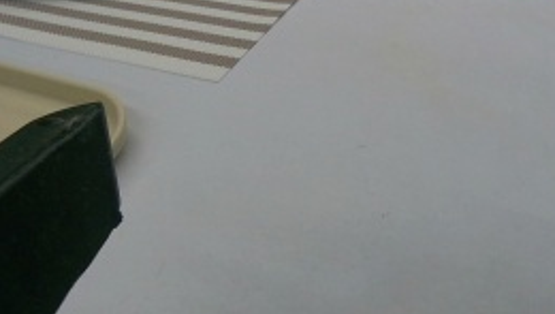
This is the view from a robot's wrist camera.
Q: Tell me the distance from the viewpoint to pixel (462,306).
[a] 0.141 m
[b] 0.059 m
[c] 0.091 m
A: a
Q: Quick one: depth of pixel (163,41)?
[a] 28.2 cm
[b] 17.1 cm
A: a
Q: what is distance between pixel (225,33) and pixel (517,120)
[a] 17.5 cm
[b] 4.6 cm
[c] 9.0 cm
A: a
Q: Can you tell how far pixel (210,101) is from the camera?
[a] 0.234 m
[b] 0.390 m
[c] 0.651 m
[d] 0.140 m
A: a
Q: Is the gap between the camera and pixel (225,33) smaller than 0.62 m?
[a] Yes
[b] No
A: a
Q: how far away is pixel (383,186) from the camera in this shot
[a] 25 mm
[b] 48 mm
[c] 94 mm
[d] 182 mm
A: d
